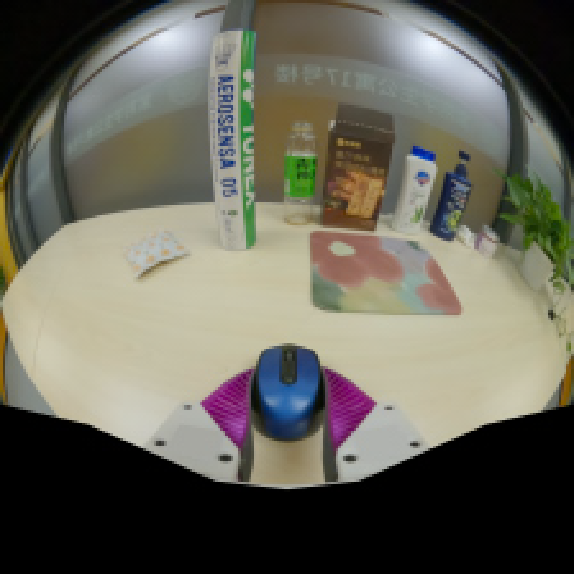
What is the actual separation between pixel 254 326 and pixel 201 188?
1.818 ft

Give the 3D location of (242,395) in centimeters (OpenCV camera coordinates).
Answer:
(-2.5, 6.1, 11.2)

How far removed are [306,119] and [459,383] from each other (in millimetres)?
641

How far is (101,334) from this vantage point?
23.0 centimetres

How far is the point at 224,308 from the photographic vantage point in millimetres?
280

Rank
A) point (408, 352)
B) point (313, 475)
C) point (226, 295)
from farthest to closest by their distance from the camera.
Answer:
point (226, 295), point (408, 352), point (313, 475)

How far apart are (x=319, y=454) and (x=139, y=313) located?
28.3 cm

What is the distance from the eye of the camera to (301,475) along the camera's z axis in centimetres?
14.0

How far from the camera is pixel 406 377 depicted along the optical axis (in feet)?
0.688

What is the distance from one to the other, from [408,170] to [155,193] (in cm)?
75.7

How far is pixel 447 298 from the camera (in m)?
0.299

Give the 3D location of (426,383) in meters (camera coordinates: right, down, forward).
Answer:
(0.159, 0.111, 0.201)

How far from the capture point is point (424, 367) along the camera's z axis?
217 millimetres

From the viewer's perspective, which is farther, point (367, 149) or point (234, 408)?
point (367, 149)

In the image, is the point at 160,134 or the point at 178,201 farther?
the point at 178,201

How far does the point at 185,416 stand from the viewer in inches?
3.32

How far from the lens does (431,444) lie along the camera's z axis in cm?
14.5

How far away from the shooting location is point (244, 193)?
0.311 m

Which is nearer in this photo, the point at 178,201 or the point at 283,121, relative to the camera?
the point at 283,121

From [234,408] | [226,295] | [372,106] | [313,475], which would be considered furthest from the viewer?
[372,106]

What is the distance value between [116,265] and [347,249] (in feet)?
1.466

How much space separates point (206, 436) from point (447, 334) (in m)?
0.314

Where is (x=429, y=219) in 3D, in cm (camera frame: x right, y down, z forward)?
(47.3, -22.4, 61.4)
